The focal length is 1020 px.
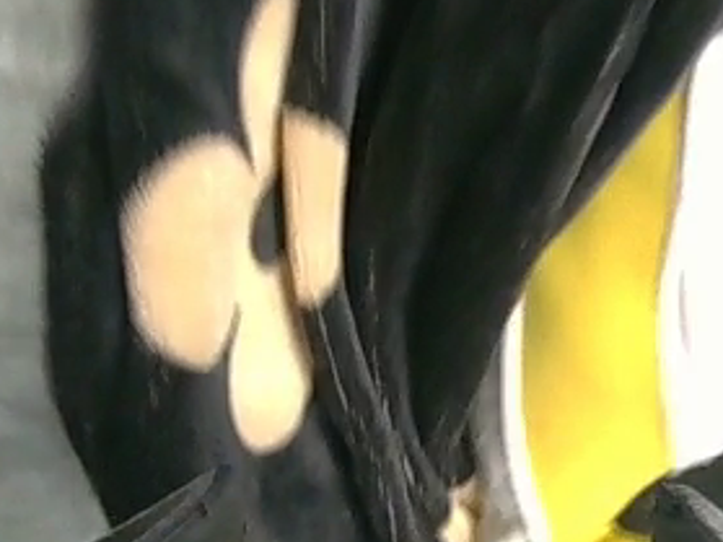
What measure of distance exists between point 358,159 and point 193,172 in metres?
0.042

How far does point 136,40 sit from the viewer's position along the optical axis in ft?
0.712

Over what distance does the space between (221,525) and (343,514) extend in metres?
0.141

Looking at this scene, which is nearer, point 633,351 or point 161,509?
point 161,509

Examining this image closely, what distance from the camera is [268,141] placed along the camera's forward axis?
9.31 inches

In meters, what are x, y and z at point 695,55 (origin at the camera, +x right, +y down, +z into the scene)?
(0.070, -0.045, 0.211)

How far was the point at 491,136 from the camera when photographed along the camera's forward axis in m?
0.227

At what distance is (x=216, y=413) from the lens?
0.238 meters

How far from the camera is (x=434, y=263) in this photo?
0.247m

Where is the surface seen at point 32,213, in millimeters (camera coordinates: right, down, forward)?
(-68, -11, 224)

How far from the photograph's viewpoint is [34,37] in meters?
0.220

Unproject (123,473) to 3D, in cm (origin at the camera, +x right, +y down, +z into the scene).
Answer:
(-5.3, 4.6, 23.2)

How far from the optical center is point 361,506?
0.277 m

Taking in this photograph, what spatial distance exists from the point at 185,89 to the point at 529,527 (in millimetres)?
144

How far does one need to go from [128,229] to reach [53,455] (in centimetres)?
5.7

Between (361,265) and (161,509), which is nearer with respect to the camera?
(161,509)

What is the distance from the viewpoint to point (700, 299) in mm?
238

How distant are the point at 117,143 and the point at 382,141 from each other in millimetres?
59

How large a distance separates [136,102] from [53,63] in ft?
0.069

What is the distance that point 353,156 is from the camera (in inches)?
9.60
